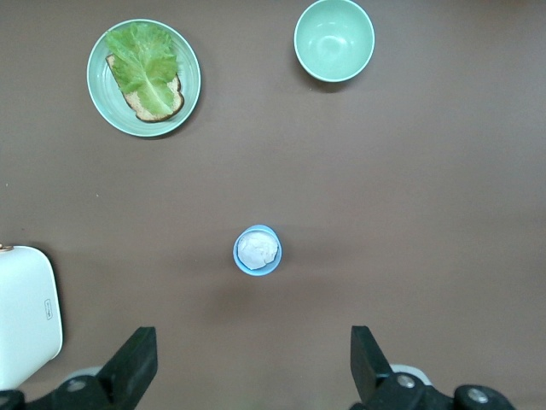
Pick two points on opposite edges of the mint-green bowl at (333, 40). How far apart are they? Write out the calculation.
Actual size ≈ 13.5 cm
Opposite edges: (293, 41), (374, 41)
Size in pixels = 374 - 293 = 81 px
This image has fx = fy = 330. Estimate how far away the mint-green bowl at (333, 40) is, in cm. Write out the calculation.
Depth = focal length * actual size / size in pixels = 330 * 13.5 / 81 = 55.0 cm
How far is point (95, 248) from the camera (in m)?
0.640
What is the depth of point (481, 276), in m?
0.653
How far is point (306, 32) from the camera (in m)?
0.566
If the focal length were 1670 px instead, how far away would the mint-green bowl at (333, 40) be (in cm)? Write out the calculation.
Depth = focal length * actual size / size in pixels = 1670 * 13.5 / 81 = 278.3 cm
